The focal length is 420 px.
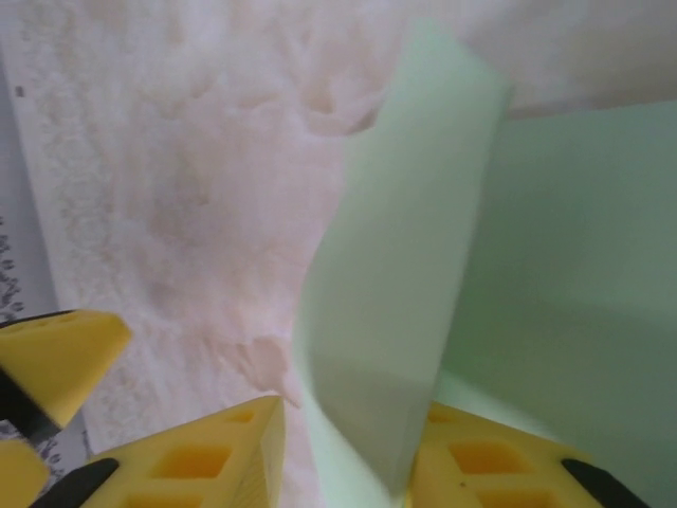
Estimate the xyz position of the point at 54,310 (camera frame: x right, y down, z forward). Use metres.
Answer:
(-0.374, 0.069, 0.542)

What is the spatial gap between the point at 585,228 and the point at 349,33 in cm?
7.3

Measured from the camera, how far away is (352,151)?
0.113 metres

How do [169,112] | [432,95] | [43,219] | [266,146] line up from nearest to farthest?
[432,95], [266,146], [169,112], [43,219]

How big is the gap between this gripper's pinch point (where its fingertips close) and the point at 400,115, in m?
0.070

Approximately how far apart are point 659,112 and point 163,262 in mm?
223

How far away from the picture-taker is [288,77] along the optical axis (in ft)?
0.411

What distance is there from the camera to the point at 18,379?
183mm

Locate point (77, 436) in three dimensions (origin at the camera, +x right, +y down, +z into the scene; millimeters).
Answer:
(-366, 250, 576)

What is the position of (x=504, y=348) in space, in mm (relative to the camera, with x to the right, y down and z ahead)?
(37, 20, 92)

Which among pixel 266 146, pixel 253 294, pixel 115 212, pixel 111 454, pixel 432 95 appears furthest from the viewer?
pixel 115 212

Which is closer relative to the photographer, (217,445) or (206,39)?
(217,445)

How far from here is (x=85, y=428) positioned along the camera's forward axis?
1.859 feet

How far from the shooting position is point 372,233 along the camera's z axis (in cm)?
9.4

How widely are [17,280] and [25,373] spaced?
1.396ft

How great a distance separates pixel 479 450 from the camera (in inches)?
2.78

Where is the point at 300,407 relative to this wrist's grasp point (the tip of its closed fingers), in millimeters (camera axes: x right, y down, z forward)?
(-15, 21, 64)

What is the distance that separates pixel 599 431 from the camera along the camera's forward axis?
80mm

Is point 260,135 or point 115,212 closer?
point 260,135

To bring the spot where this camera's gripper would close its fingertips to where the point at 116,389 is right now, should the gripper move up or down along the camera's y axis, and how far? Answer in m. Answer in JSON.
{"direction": "down", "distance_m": 0.084}

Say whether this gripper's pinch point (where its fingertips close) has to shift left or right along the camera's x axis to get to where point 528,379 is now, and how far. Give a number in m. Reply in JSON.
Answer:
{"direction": "right", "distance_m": 0.040}

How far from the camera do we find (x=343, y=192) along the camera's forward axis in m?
0.118

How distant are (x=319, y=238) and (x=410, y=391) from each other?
64mm

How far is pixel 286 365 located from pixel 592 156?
0.404 feet

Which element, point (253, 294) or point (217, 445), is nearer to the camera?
point (217, 445)

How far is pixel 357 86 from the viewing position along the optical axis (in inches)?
4.22

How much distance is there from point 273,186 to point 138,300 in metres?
0.183
